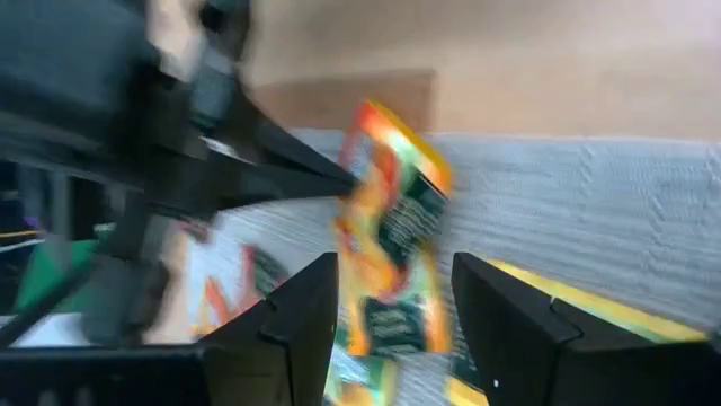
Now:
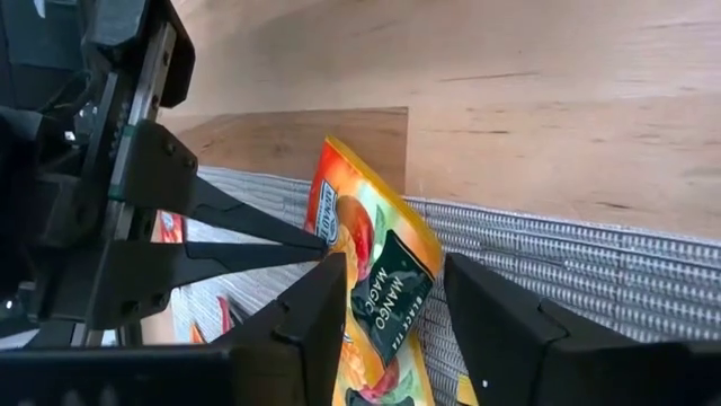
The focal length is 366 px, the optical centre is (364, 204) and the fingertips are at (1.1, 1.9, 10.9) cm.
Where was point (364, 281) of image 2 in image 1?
[386, 206]
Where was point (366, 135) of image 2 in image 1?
[399, 92]
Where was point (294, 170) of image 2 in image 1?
[333, 124]
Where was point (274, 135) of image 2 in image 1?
[318, 97]
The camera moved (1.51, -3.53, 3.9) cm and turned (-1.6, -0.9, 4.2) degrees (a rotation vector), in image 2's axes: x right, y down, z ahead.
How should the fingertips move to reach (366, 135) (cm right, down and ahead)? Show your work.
Match in image 1: (399, 92)
Lens distortion: small
With the camera's turn undone = (399, 92) rotated by (1.6, 0.9, -4.2) degrees = (396, 78)
Disparity in y = 78 - 135 = -57 px
Pixels from centre = 78 - 204 = -126 px
Depth = (focal length · move down - pixels from centre · move ahead) / disparity = (366 · (-3.53) - (-126) · 3.9) / (-57) = (-1291.98 - (-491.4)) / (-57) = -800.58 / (-57) = 14.0 cm
Right of the camera = (x - centre x) · depth / focal length = (366 - 364) · 14.0 / 366 = 0.1 cm
Down from the camera = (y - centre y) · depth / focal length = (135 - 204) · 14.0 / 366 = -2.6 cm
From the fingertips = (right, down, depth) - fingertips = (0.1, -2.6, 14.0) - (1.1, 1.9, 10.9) = (-1.0, -4.5, 3.1) cm
Is that point where the fingertips would close? no
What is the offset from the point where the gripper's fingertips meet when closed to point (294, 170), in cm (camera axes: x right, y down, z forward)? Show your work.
Match in image 1: (333, 124)
Lens distortion: small
With the camera's turn undone = (333, 124) rotated by (1.6, 0.9, -4.2) degrees = (332, 116)
Disparity in y = 116 - 170 = -54 px
Pixels from centre = 116 - 204 = -88 px
Depth = (focal length · move down - pixels from centre · move ahead) / disparity = (366 · (-3.53) - (-88) · 3.9) / (-54) = (-1291.98 - (-343.2)) / (-54) = -948.78 / (-54) = 17.6 cm
Right of the camera = (x - centre x) · depth / focal length = (294 - 364) · 17.6 / 366 = -3.4 cm
Down from the camera = (y - centre y) · depth / focal length = (170 - 204) · 17.6 / 366 = -1.6 cm
From the fingertips = (right, down, depth) - fingertips = (-3.4, -1.6, 17.6) - (1.1, 1.9, 10.9) = (-4.5, -3.5, 6.7) cm
Is that point where the fingertips would close? no
